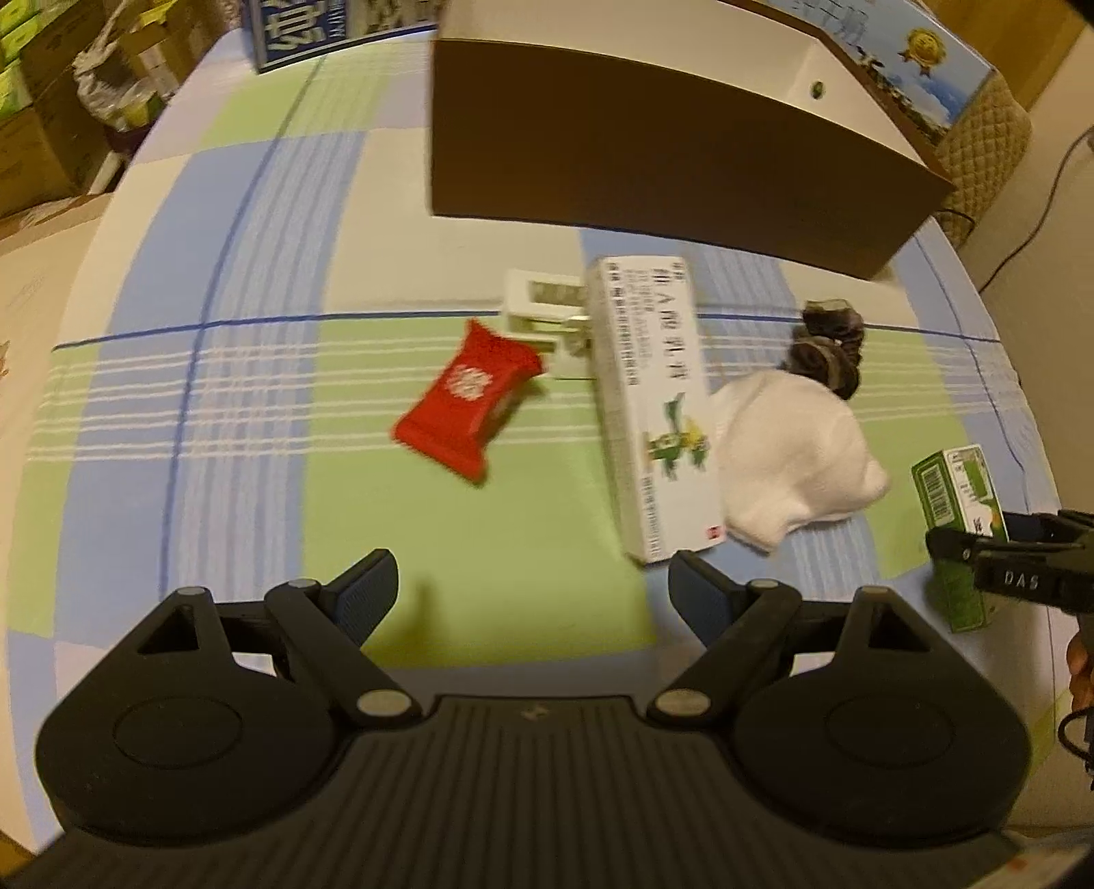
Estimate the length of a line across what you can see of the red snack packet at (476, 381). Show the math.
Actual span: about 6.4 cm
Edge pixels: (434, 461), (501, 336)
Span in the image = sqrt((501 - 434)^2 + (461 - 336)^2) = 142 px
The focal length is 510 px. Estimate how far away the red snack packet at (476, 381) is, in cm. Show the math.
Distance = focal length * actual span / span in the image = 510 * 6.4 / 142 = 23.0 cm
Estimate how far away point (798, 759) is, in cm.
4.5
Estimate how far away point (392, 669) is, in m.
0.18
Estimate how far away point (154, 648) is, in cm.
6.5
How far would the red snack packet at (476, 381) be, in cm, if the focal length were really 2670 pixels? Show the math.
Distance = focal length * actual span / span in the image = 2670 * 6.4 / 142 = 120.3 cm
